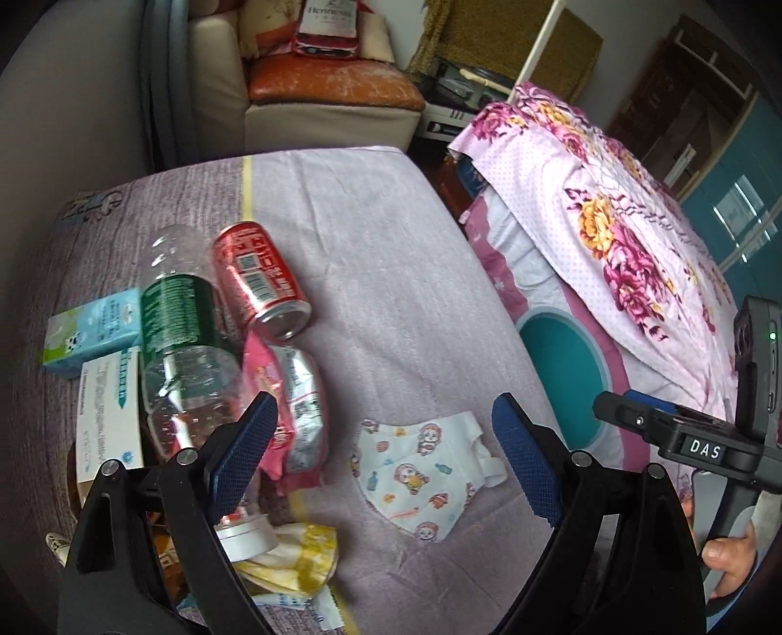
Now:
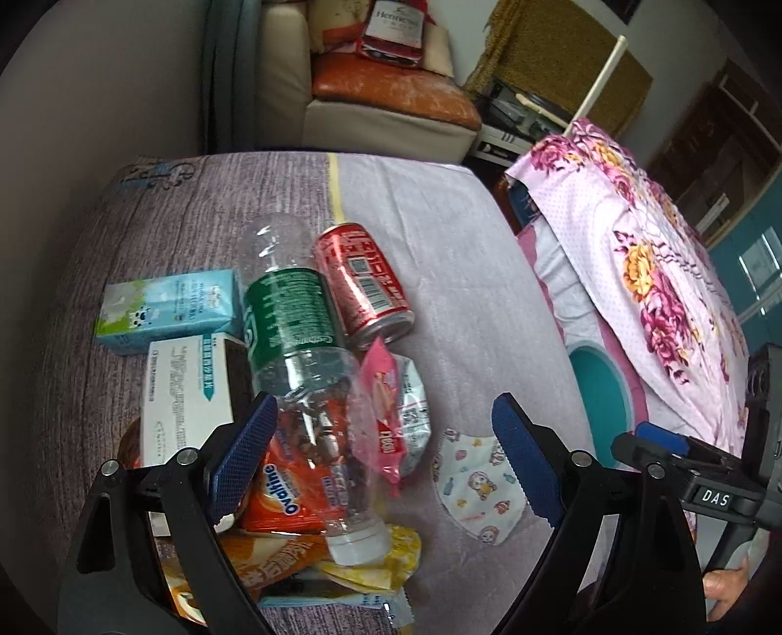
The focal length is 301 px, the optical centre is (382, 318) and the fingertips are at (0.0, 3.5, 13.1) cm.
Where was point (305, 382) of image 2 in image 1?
[173, 382]
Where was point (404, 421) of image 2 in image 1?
[297, 415]
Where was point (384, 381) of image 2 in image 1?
[267, 375]
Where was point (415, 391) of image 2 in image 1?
[304, 383]
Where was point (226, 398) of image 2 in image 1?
[134, 405]
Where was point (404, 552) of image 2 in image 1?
[316, 552]
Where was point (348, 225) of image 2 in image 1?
[240, 224]
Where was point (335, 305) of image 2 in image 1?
[221, 305]
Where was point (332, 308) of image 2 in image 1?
[209, 308]
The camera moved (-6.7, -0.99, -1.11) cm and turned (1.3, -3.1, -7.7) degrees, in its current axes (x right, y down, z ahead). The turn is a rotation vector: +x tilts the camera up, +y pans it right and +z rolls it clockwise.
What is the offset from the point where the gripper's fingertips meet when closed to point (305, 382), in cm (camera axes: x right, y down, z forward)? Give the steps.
In image 1: (173, 382)
Lens distortion: too large to triangulate
Depth ≈ 14.1 cm
Right of the camera ≈ -3.8 cm
Down from the camera ≈ 3.1 cm
From the fingertips = (right, down, depth) - fingertips = (-3.8, 3.1, 14.1) - (0.0, 3.5, 13.1) = (-3.8, -0.4, 1.0) cm
Would the fingertips close on that exact spot? maybe
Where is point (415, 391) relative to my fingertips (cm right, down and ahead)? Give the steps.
In image 1: (304, 383)
Lens distortion: small
With the camera's turn undone = (304, 383) rotated by (-1.3, 3.1, 7.7) degrees = (312, 379)
Disparity in x = 312 - 415 = -103 px
Pixels from centre = 312 - 382 = -70 px
Depth = (focal length · move right - pixels from centre · move ahead) / disparity = (301 · (-6.7) - (-70) · (-1.11)) / (-103) = (-2016.7 - 77.7) / (-103) = -2094.4 / (-103) = 20.3 cm
Right of the camera ≈ 2.3 cm
Down from the camera ≈ 5.1 cm
From the fingertips = (right, down, depth) - fingertips = (2.3, 5.1, 20.3) - (0.0, 3.5, 13.1) = (2.3, 1.6, 7.2) cm
Would the fingertips close on that exact spot? no
